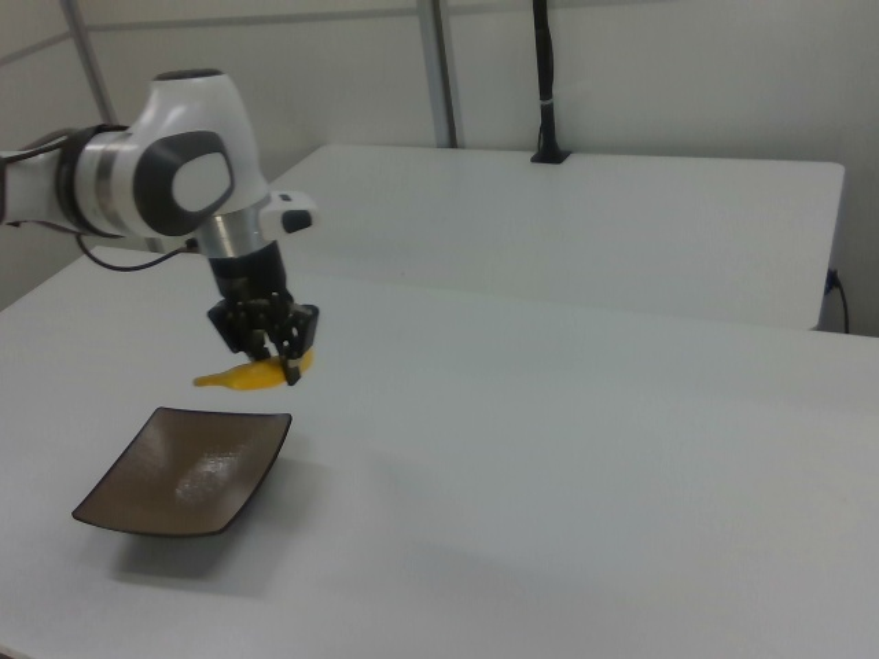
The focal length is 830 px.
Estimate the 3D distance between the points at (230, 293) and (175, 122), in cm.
19.7
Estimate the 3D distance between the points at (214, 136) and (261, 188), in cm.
8.4
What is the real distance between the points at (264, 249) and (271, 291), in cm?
4.6
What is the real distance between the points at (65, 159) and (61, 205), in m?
0.041
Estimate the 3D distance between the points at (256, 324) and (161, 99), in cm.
27.0
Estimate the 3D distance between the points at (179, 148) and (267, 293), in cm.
19.8
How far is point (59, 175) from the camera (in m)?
0.752
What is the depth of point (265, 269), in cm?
87.4
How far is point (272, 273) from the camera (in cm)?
88.3
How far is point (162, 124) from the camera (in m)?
0.744
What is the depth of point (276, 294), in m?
0.895
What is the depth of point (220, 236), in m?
0.835
